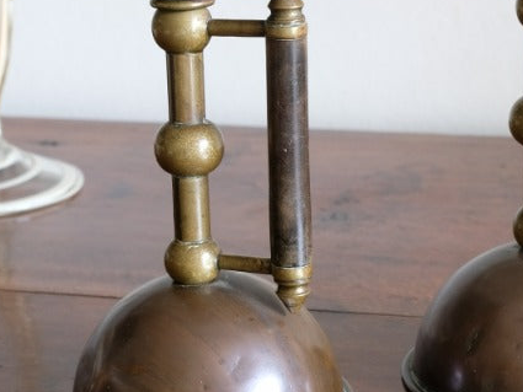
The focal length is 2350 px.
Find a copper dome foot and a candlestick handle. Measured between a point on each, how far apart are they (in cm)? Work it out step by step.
Copper dome foot: at (204, 377), depth ~ 92.2 cm
Candlestick handle: at (289, 146), depth ~ 92.7 cm
Difference across the image ~ 9.7 cm
Depth difference = 92.7 - 92.2 = 0.5 cm
Distance = sqrt(difference across the image**2 + depth difference**2) = sqrt(9.7**2 + 0.5**2) = 9.7 cm
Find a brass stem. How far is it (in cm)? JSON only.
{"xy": [187, 134], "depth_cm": 93.7}
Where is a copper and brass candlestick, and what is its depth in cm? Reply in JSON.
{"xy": [209, 296], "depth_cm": 93.7}
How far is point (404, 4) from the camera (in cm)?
144.5
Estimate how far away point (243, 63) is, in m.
1.490
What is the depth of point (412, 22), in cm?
144.9
